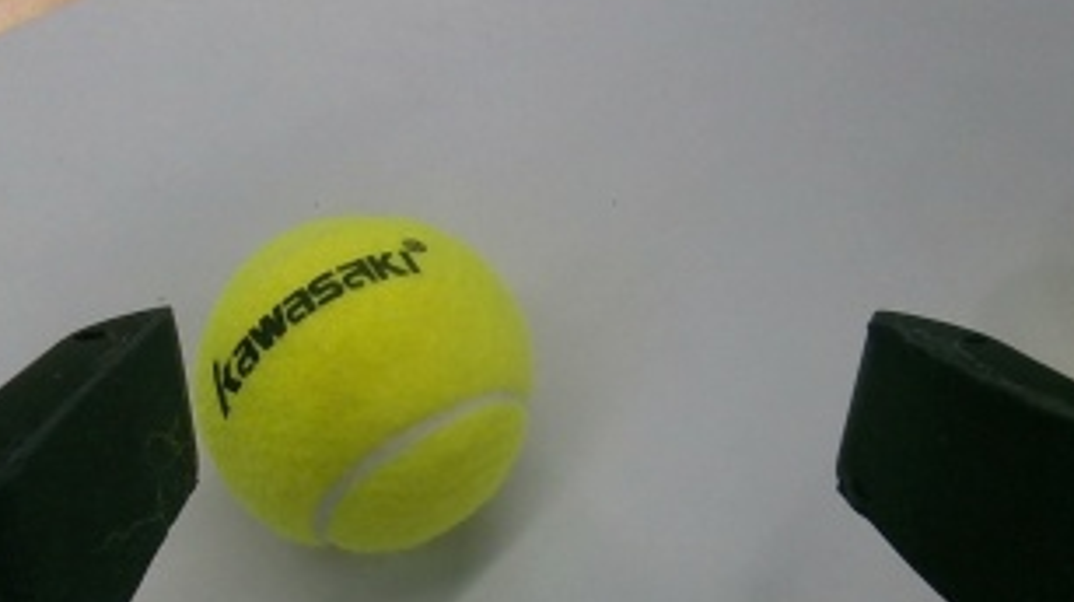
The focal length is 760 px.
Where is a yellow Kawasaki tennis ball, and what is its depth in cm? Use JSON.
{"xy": [362, 369], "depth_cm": 12.4}
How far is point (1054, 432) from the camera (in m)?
0.068
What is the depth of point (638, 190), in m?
0.223
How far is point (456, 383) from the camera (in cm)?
12.9
